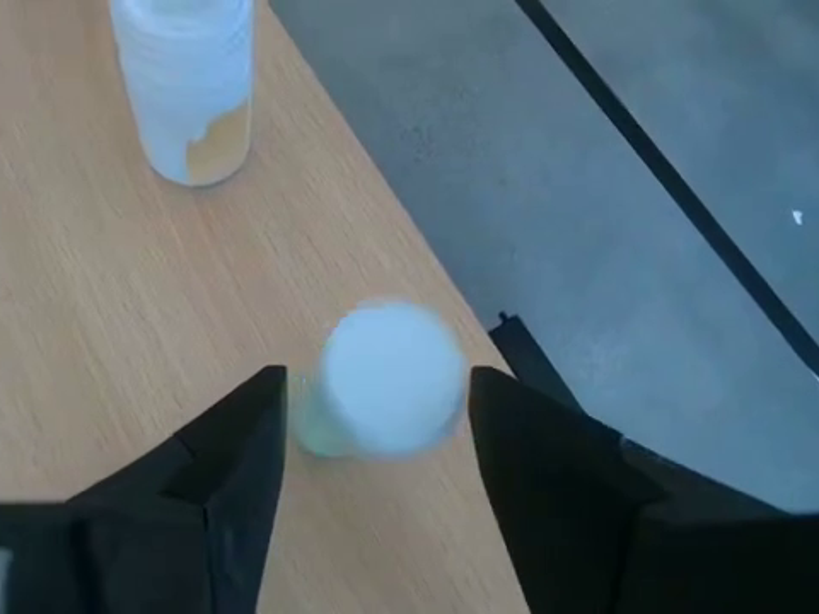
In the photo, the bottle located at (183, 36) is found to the left of the gripper.
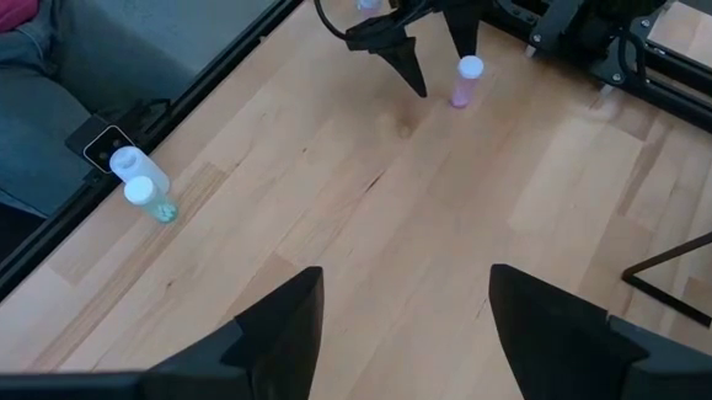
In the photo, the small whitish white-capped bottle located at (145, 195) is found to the left of the gripper.
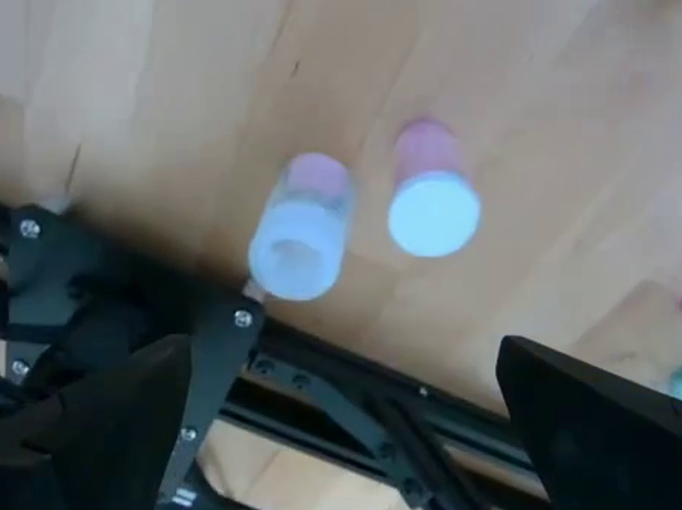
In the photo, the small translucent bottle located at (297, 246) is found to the left of the gripper.
